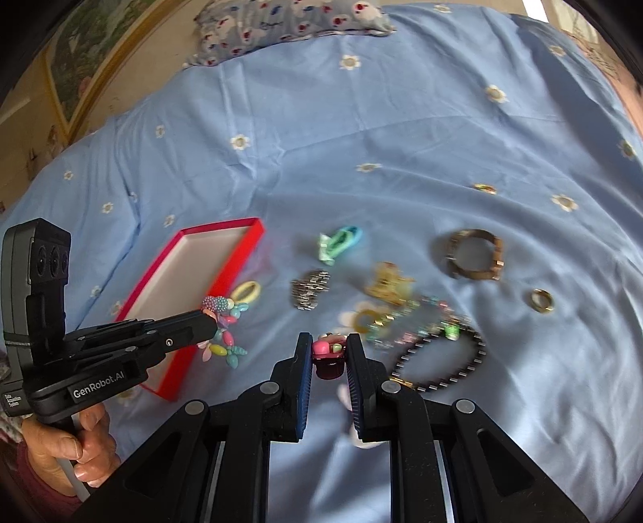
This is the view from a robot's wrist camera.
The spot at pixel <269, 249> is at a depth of 349 millimetres.
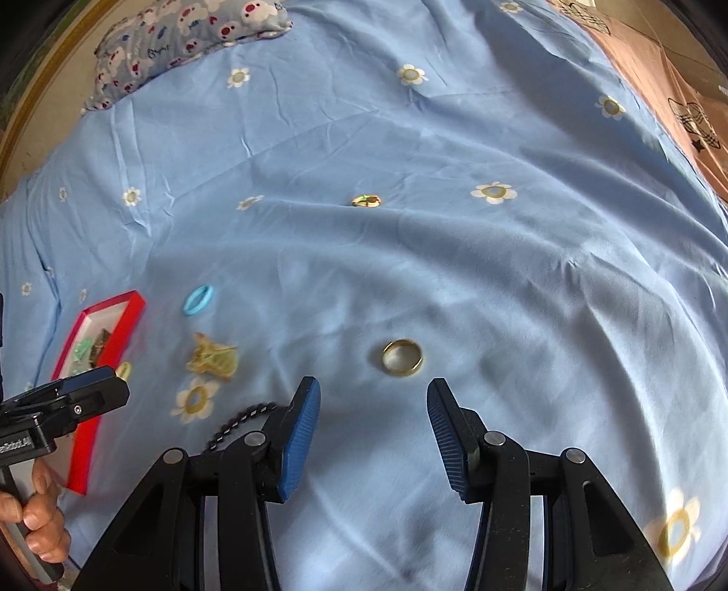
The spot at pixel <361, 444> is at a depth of 123 millimetres.
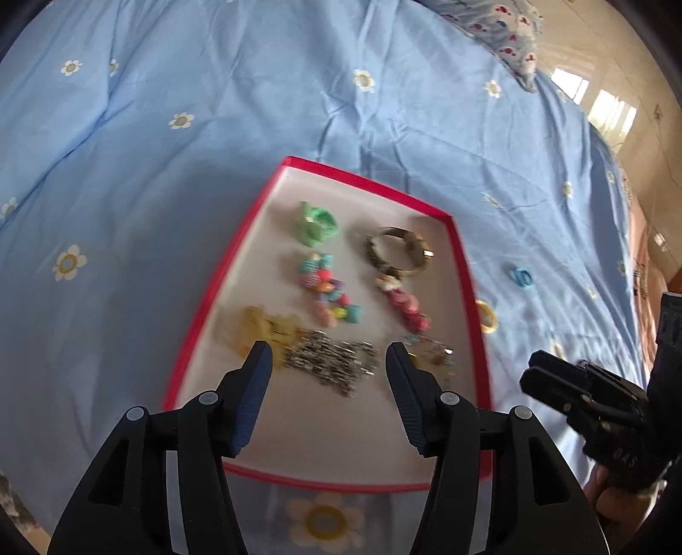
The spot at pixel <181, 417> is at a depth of 62 millimetres.
